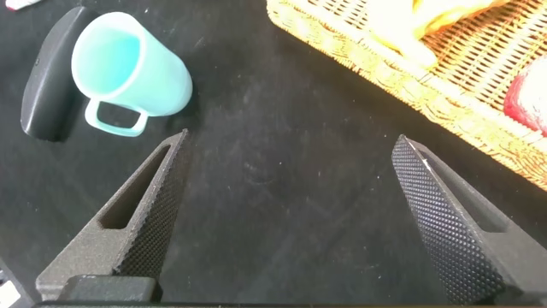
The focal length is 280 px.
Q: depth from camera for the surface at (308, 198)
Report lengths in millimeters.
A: approximately 280 millimeters
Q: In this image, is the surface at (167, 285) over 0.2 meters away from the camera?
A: yes
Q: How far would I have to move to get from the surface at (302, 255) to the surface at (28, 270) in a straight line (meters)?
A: approximately 0.363 meters
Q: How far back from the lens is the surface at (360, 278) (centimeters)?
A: approximately 26.0 centimeters
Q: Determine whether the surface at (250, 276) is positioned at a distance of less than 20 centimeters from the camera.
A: no
